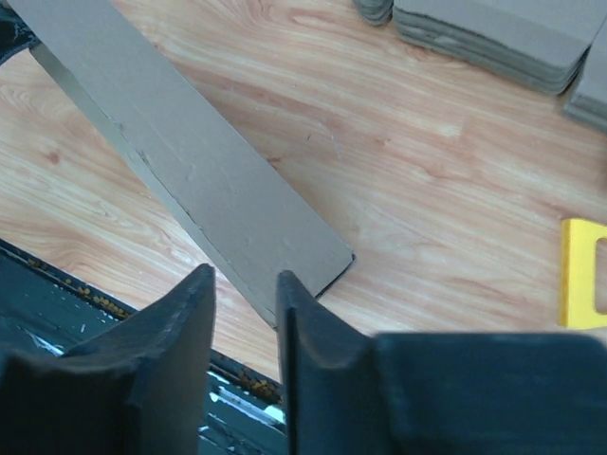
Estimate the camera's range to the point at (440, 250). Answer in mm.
401 millimeters.

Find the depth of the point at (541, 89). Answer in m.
0.389 meters.

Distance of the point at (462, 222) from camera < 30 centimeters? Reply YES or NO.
NO.

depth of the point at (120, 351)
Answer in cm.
7.0 centimeters.

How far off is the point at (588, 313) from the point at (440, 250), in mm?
127 millimeters.

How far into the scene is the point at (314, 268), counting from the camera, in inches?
8.6 inches.

